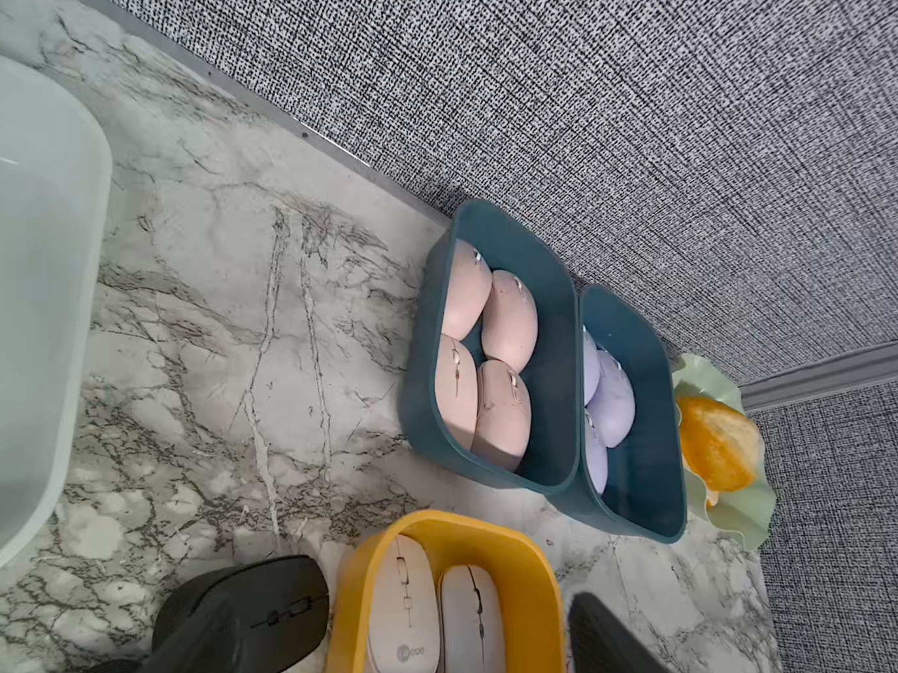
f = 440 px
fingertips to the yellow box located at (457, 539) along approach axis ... 165 mm
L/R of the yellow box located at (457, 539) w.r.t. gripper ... Right
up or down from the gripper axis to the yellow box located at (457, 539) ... Down
